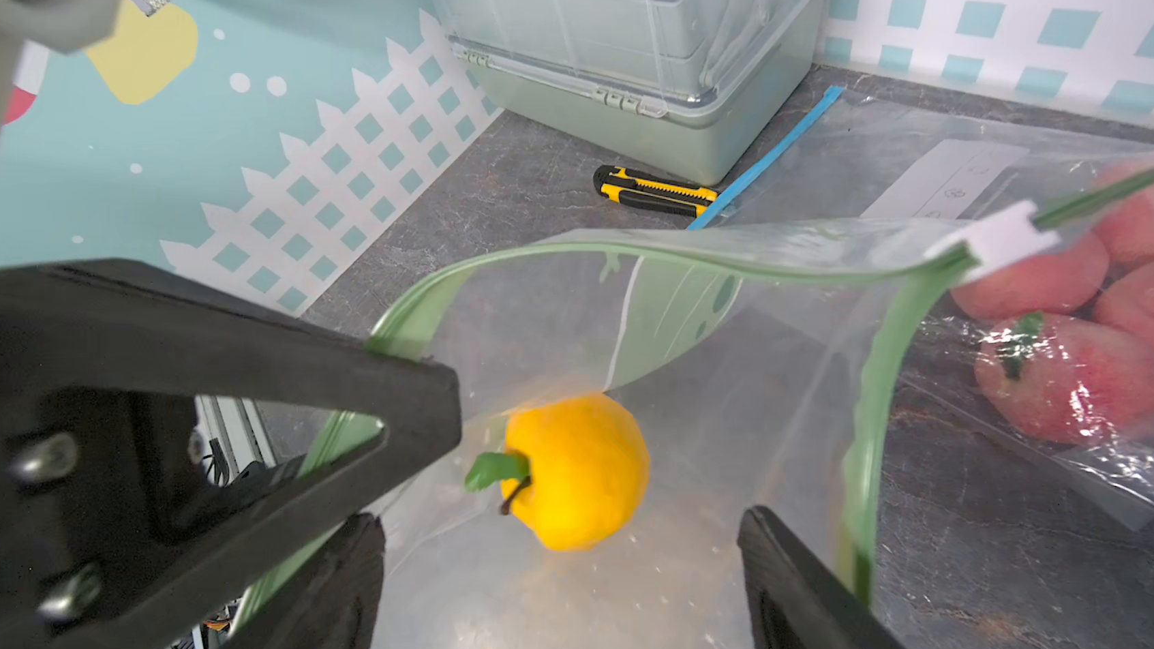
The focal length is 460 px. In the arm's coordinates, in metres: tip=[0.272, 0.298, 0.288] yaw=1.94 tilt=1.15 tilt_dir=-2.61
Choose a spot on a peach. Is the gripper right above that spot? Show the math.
Peach: pixel (1074, 378)
Where the gripper would land: (706, 633)
Offset right in the picture ≈ 0.221 m
Offset up in the picture ≈ 0.100 m
Picture right, in the arm's axes = (cos(yaw), sin(yaw)) = (cos(1.94), sin(1.94)) = (-0.361, 0.933)
Picture up, in the arm's axes = (-sin(yaw), cos(yaw)) = (-0.933, -0.361)
Move = offset right × picture right + offset up × picture up = 0.221 × (-0.361, 0.933) + 0.100 × (-0.933, -0.361) = (-0.173, 0.170) m
Goal = tip + move = (0.272, 0.298) + (-0.173, 0.170) = (0.099, 0.468) m
Length of the move = √((-0.173)² + 0.170²) = 0.243 m
Lined up (within 0.02 m)? 0.243 ≥ 0.02, so no
